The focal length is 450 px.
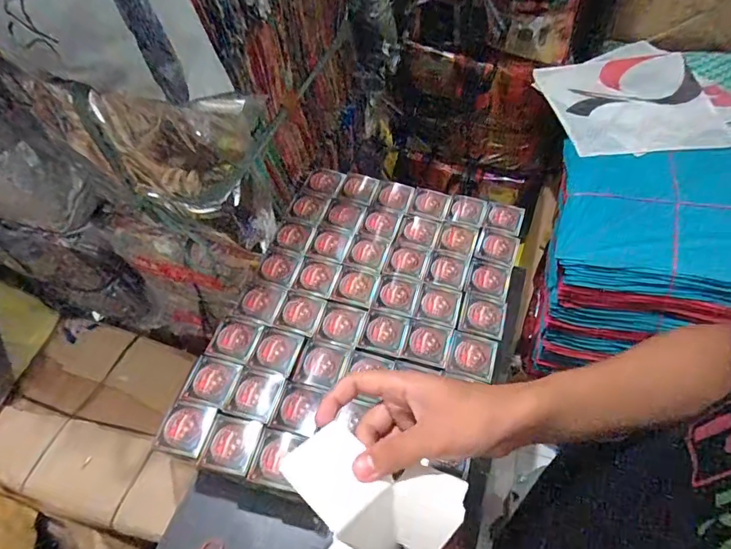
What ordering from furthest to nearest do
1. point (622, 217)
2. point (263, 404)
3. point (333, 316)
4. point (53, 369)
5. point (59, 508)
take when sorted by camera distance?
point (53, 369) > point (59, 508) > point (622, 217) > point (333, 316) > point (263, 404)

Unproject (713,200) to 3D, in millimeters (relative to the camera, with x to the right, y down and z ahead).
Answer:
(707, -150, 859)

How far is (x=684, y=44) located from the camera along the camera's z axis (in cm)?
104.5

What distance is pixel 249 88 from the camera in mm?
756

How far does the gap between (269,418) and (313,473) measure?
0.233 meters

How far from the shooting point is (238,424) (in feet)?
1.803

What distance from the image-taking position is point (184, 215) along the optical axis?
0.801 m

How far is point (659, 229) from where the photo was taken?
2.414ft

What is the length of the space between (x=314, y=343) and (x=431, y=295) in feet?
0.559

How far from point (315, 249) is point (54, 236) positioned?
2.068 feet

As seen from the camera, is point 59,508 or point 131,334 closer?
point 59,508

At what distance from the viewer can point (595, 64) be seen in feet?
3.337

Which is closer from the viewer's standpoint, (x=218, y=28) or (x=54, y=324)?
(x=218, y=28)

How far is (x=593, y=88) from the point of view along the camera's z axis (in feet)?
3.135

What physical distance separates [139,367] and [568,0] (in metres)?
1.354

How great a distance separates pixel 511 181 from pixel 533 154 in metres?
0.115

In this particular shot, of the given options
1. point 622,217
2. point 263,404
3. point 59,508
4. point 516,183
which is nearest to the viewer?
point 263,404

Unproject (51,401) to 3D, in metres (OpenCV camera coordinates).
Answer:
(-0.743, 0.302, 1.134)

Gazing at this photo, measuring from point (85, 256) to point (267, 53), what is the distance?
597mm

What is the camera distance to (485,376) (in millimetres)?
562

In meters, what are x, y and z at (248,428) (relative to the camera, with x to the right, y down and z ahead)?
(-0.137, 0.183, 0.545)

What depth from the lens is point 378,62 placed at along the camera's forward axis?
49.67 inches

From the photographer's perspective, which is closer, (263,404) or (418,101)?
(263,404)
